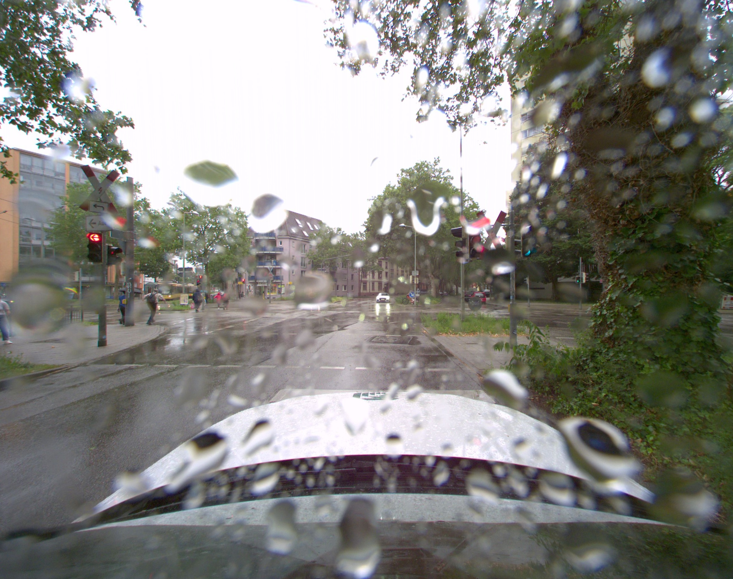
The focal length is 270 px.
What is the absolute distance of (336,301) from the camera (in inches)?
1469

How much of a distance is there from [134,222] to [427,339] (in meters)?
9.33

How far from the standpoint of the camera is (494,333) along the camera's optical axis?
30.0 feet

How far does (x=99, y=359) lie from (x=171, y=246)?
30.6 metres

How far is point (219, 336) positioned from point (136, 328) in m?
5.38

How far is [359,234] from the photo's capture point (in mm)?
65170

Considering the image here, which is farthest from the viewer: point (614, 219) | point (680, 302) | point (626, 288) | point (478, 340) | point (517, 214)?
point (626, 288)

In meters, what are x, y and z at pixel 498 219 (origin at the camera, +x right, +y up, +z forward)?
(3.26, 1.73, 7.05)

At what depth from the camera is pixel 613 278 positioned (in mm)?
36688

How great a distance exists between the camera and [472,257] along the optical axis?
7.04m

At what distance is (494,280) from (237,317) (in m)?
36.7

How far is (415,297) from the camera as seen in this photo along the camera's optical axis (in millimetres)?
29747

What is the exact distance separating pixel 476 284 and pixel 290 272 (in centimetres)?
5026

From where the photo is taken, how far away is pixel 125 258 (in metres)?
8.04

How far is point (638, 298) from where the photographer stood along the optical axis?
29026mm

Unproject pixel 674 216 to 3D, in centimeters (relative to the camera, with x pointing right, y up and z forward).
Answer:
(2494, 577, 2260)

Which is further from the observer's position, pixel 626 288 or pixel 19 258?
pixel 19 258

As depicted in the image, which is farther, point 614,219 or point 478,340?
point 614,219

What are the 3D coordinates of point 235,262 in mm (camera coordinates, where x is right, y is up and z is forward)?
(-17249, 3131, 34683)

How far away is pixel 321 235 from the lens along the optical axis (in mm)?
54482

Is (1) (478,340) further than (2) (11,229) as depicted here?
No

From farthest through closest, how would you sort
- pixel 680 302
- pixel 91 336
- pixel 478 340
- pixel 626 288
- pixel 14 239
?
pixel 14 239 > pixel 626 288 > pixel 680 302 > pixel 91 336 > pixel 478 340

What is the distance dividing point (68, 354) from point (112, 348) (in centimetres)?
80
